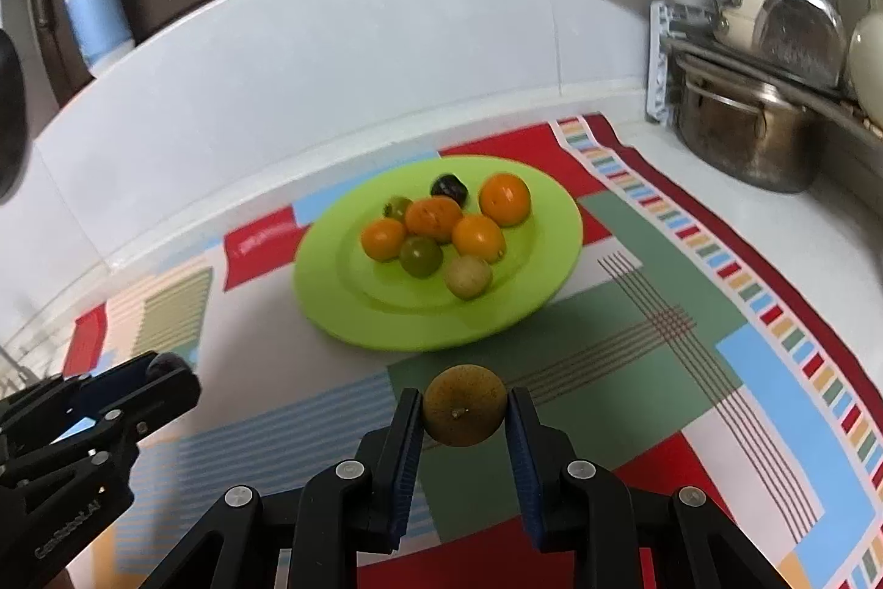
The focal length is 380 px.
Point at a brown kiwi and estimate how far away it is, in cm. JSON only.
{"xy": [463, 410], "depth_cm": 10.7}
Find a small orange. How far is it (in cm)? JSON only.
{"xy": [504, 195], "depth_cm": 26.5}
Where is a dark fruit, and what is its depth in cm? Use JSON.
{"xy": [450, 187], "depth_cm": 29.4}
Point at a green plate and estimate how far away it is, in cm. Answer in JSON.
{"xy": [368, 303], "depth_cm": 24.9}
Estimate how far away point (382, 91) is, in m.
0.321
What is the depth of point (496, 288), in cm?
23.7
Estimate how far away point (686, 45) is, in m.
0.281
